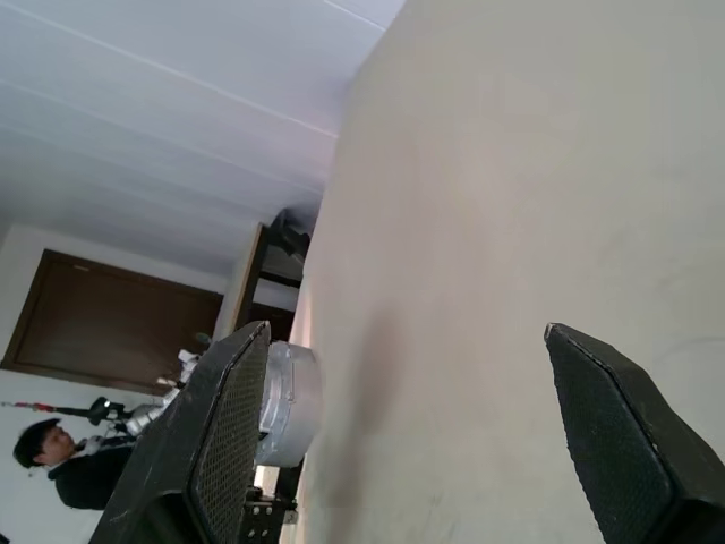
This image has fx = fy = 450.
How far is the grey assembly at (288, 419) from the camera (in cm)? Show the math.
Physical span: about 8.7 cm
Edge pixels: (282, 467), (299, 346)
Span in the image = sqrt((299 - 282)^2 + (467 - 346)^2) = 122 px
Distance from the camera = focal length * physical span / span in the image = 450 * 8.7 / 122 = 32.1 cm
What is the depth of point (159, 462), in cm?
6.3
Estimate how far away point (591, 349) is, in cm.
8.6
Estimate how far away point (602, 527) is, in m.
0.078
